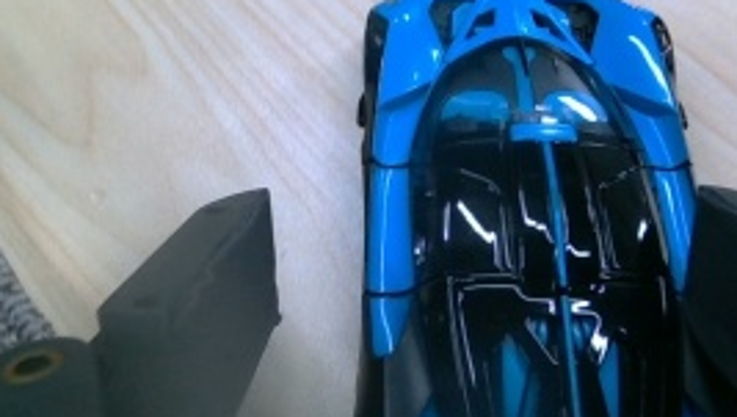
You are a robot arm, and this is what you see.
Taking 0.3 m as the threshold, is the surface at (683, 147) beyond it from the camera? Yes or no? No.
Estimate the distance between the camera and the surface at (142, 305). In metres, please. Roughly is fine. 0.07 m.
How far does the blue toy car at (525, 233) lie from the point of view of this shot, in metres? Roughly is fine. 0.09 m.
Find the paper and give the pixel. No paper in view.
